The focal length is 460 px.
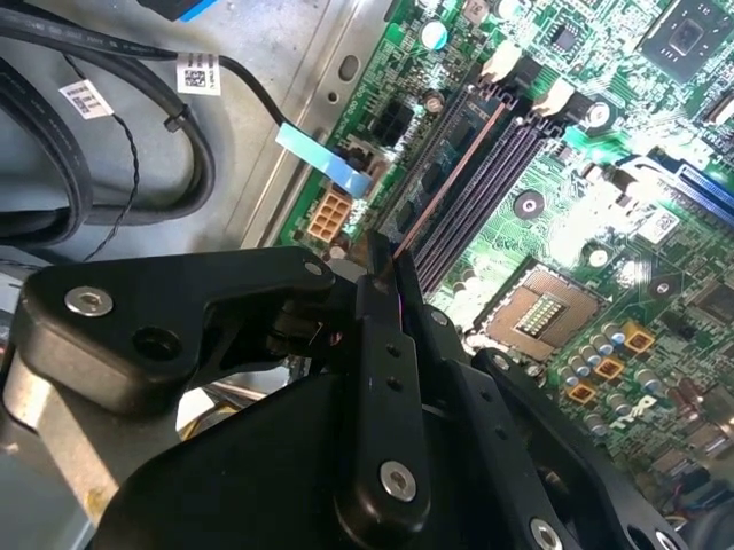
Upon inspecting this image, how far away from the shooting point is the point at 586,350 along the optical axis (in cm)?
20.9

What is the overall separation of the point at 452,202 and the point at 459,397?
0.322 feet

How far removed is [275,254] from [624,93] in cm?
13.5

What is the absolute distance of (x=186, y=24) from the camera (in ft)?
0.526

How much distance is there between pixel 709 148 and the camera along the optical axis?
0.165 meters

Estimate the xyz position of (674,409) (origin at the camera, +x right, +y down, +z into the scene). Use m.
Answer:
(0.159, 0.070, 0.230)

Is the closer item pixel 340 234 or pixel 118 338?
pixel 118 338

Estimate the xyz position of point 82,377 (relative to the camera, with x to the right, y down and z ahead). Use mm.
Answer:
(-41, 15, 65)

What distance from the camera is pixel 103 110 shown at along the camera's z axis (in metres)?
0.163

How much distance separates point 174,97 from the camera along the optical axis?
0.534 ft

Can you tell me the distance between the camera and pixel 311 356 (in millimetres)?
113

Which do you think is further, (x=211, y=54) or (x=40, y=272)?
(x=211, y=54)

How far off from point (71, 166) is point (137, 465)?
0.132m

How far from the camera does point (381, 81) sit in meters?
0.156

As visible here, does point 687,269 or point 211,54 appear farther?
point 687,269

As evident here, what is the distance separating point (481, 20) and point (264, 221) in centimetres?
11.1

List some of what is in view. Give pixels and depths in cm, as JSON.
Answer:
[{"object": "ram", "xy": [453, 177], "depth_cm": 16.7}]

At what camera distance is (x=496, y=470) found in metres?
0.071
